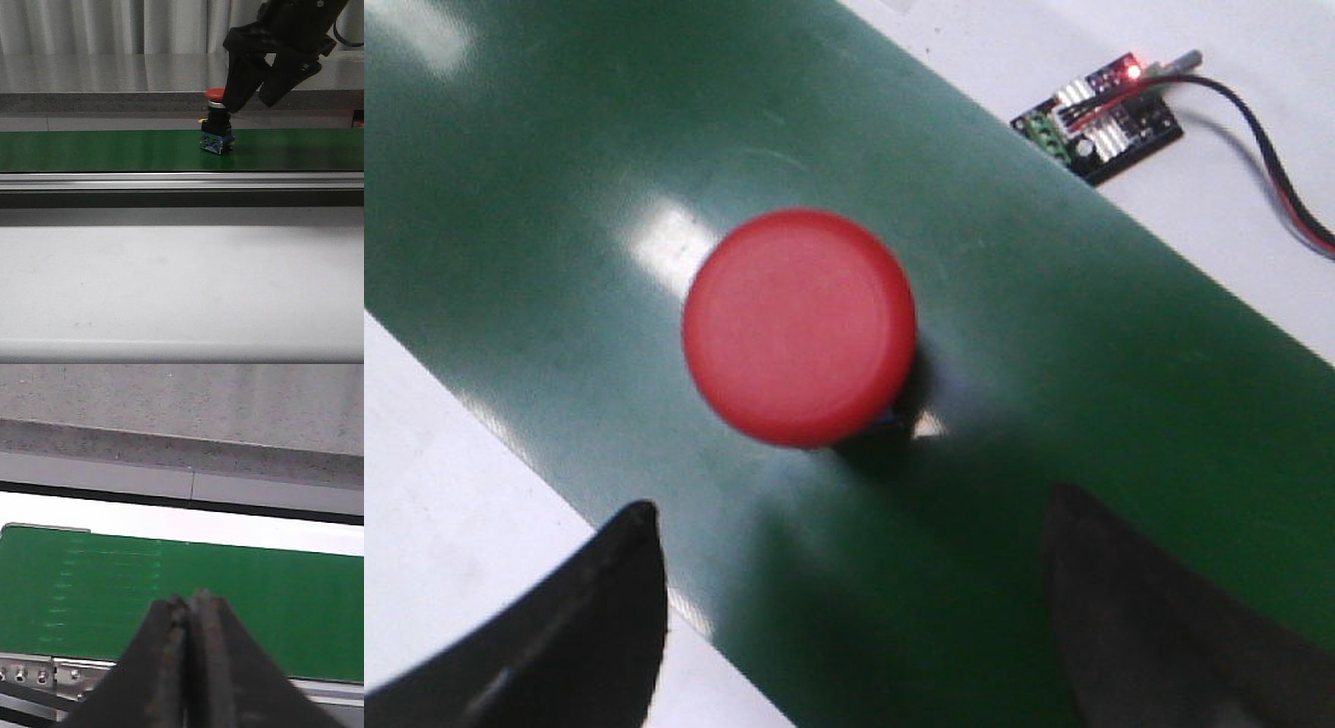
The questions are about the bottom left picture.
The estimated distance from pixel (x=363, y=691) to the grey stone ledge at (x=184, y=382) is 495 millimetres.
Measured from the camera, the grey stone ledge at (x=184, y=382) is 780 millimetres away.
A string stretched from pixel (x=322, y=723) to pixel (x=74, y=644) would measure 367 millimetres.
